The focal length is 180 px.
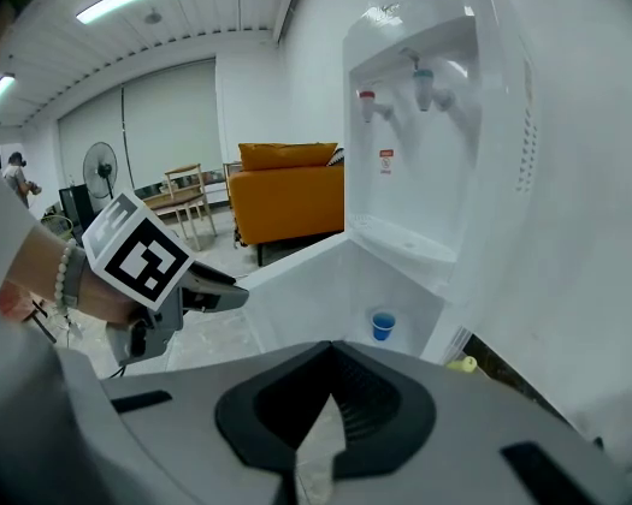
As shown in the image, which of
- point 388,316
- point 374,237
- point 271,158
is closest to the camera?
point 374,237

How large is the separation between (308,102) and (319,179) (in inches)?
43.39

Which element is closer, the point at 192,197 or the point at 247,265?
the point at 247,265

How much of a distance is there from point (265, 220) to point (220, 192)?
7.855 feet

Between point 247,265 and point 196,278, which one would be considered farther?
point 247,265

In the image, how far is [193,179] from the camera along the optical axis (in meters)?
2.651

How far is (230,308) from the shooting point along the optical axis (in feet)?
0.748

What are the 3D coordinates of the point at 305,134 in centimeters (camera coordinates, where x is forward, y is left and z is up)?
(168.5, 13.2, 121.6)

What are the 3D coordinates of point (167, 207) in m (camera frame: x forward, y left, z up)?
(1.169, 1.116, 0.333)

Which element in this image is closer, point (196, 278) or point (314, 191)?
point (196, 278)

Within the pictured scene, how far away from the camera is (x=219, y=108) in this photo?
2234 mm

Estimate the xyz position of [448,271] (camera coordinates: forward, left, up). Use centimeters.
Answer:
(19.2, -16.4, -2.4)

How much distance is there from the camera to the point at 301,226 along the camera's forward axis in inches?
41.98

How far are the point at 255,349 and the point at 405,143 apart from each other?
2.275 ft

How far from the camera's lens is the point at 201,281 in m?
0.191

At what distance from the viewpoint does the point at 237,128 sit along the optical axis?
2.407 meters

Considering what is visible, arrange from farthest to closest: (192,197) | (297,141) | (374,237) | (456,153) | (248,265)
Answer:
1. (297,141)
2. (192,197)
3. (248,265)
4. (374,237)
5. (456,153)

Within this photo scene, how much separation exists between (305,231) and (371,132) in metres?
0.815

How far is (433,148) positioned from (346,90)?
0.718ft

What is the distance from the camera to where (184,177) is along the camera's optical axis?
2.594 m

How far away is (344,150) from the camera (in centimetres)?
34.5

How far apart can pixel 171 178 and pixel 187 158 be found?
427 millimetres

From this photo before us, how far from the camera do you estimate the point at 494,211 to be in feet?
0.425
